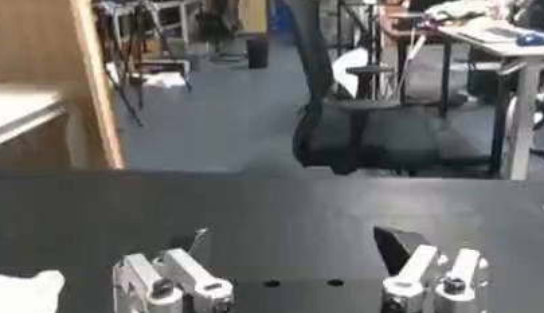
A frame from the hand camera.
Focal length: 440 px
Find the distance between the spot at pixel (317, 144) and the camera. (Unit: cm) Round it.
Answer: 163 centimetres
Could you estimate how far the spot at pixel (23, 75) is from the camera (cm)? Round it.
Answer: 152 centimetres
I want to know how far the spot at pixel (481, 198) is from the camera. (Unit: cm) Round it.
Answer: 51 centimetres
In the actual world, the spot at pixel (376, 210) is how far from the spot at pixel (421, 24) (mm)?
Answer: 1913 millimetres
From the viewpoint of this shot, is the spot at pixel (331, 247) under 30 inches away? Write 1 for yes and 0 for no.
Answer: 1
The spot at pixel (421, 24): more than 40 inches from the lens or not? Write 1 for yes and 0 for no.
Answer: 1
